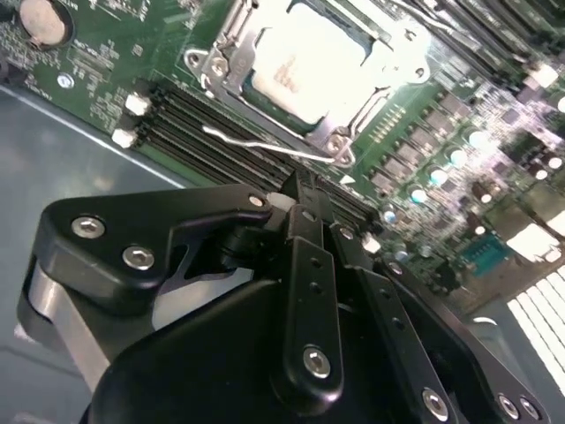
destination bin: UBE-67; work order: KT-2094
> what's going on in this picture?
A black mechanical hand with jointed fingers is held over a green circuit board, close to its memory slots and processor socket.
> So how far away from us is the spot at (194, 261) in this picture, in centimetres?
10.1 cm
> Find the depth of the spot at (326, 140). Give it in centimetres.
18.2 cm
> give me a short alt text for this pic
A black robotic hand reaches over a green computer motherboard with an exposed processor socket.
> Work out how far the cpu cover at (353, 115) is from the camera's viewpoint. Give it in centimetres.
17.5 cm
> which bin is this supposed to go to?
bin UBE-67
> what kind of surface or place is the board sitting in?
It's lying in what looks like a grey metal tray or computer case, with a slotted panel off to the right.
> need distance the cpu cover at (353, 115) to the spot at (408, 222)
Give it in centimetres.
7.8 cm
